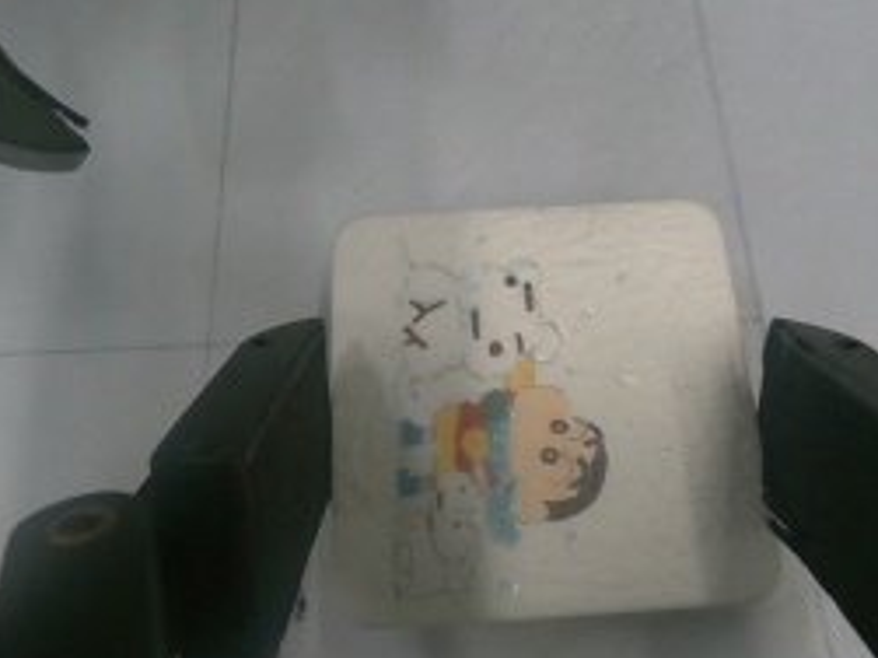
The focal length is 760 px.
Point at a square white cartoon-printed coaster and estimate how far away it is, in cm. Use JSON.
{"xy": [547, 463], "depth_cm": 8.6}
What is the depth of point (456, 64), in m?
0.15
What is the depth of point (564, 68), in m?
0.15
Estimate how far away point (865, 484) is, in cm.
7.1
